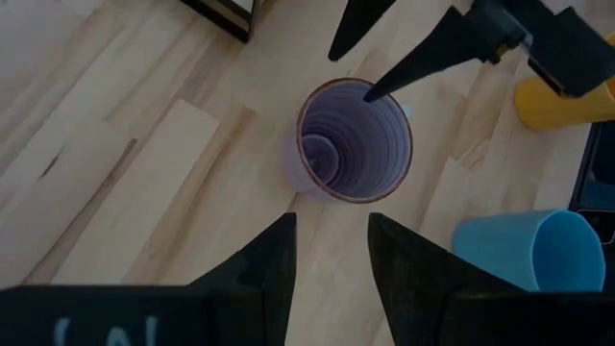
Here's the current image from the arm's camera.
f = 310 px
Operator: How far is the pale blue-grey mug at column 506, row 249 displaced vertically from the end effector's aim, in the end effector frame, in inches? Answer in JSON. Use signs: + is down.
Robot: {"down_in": 3.8}
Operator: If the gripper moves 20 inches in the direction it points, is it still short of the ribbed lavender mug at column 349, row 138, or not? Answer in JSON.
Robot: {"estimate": false}
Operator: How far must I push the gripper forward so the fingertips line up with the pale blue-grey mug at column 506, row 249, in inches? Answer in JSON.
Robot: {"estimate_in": 5.4}
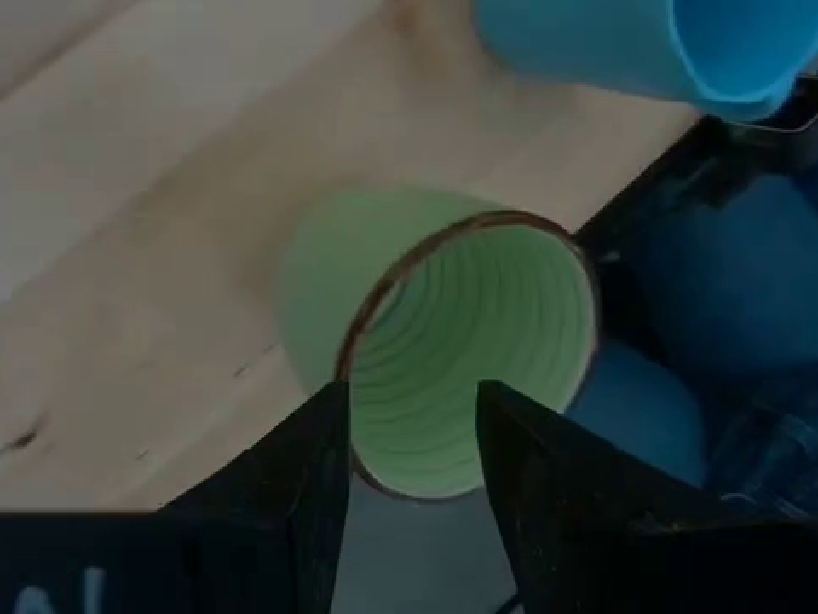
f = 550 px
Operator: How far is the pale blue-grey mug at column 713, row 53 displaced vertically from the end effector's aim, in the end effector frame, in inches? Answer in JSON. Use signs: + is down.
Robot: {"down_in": -2.9}
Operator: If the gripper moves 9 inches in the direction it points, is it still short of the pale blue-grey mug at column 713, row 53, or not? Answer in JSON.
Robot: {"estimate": false}
